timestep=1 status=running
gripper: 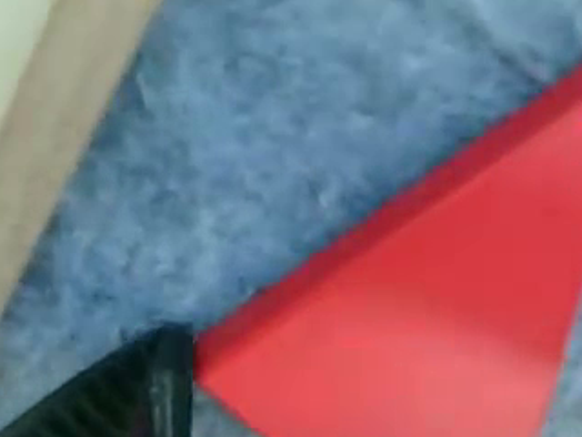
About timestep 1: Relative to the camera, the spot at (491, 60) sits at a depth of 0.10 m.
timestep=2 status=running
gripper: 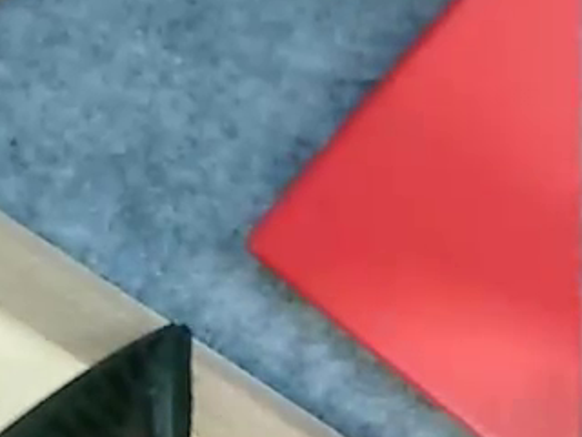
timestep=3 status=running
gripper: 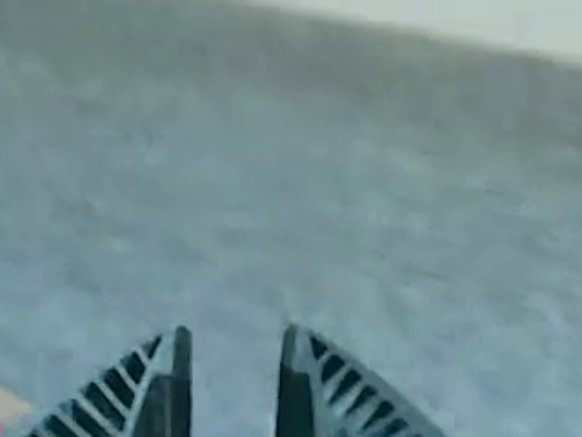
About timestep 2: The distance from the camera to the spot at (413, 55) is 0.12 m.
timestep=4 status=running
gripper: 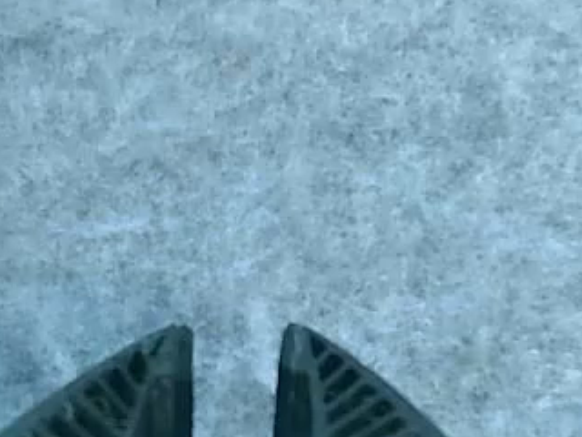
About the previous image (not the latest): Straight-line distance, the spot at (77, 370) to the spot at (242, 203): 0.10 m.
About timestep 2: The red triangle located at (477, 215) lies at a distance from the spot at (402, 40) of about 0.03 m.
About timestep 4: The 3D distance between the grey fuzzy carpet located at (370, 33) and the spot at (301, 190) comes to 0.04 m.
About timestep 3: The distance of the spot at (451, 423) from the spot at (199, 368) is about 0.08 m.
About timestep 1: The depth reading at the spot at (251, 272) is 0.11 m.
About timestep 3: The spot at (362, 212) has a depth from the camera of 0.33 m.
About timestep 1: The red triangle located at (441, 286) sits 0.10 m from the camera.
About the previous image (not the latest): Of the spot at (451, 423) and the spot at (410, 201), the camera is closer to the spot at (451, 423).
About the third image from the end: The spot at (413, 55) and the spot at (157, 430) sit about 0.06 m from each other.
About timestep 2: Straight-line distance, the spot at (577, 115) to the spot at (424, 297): 0.03 m.
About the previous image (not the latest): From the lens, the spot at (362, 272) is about 0.31 m away.
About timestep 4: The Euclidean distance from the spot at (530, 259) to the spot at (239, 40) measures 0.08 m.
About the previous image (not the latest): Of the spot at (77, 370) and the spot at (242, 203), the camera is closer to the spot at (77, 370).
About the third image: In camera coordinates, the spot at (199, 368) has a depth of 0.26 m.
